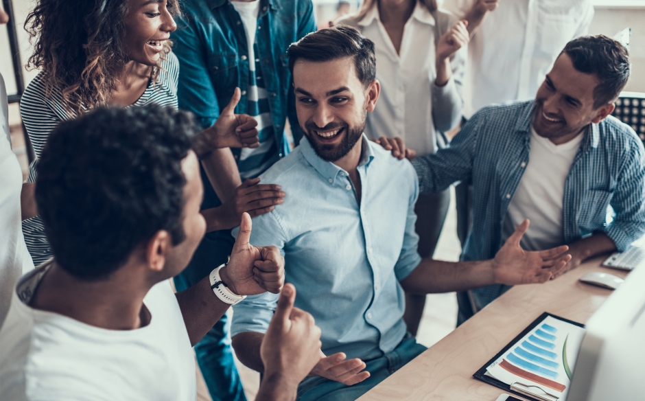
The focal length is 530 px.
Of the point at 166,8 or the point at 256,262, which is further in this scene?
the point at 166,8

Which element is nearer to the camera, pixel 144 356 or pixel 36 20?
pixel 144 356

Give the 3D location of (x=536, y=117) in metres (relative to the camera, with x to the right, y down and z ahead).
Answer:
(0.70, -0.27, 1.73)

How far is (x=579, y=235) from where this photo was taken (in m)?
1.74

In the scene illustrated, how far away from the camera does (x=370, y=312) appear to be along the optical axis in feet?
4.74

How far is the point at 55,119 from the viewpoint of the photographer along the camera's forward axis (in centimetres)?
126

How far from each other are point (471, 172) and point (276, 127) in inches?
28.2

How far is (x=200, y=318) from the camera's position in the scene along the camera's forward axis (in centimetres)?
116

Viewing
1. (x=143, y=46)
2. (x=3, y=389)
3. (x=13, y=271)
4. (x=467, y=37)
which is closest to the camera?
(x=3, y=389)

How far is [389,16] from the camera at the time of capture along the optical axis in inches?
77.6

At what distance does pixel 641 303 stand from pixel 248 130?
3.43 feet

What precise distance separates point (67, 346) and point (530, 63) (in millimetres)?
1951

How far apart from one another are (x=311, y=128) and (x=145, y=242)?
2.52 ft

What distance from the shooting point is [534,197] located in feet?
5.80

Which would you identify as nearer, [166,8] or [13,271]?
[13,271]

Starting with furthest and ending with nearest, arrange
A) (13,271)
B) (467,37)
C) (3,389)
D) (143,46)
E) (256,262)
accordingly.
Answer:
1. (467,37)
2. (143,46)
3. (256,262)
4. (13,271)
5. (3,389)

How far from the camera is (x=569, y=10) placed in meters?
2.00

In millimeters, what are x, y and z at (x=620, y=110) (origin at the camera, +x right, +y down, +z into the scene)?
(1152, -349, 2039)

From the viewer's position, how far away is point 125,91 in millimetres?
1401

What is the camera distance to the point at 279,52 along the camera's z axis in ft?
5.72

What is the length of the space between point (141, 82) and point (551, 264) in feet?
4.00

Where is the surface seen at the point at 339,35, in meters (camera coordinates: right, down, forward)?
(0.05, -0.45, 1.45)

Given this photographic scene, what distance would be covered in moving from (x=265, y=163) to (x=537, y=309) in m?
0.97
